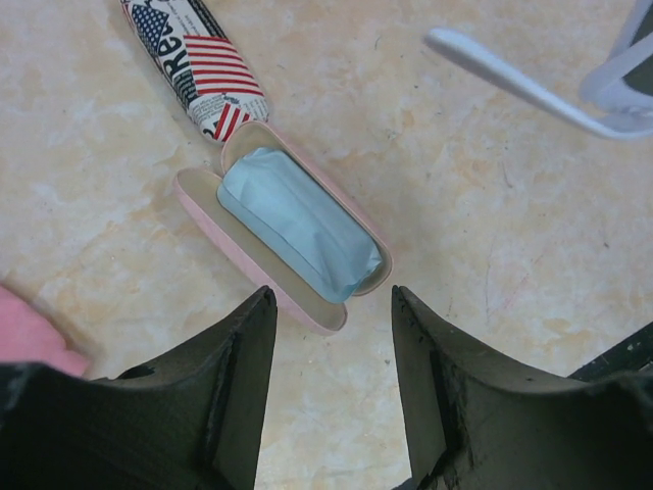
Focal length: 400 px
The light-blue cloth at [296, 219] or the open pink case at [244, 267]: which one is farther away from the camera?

The light-blue cloth

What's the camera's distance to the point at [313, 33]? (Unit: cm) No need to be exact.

38 centimeters

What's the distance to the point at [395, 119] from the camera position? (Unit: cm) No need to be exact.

38 centimeters

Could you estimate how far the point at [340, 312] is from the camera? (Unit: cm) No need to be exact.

30 centimeters

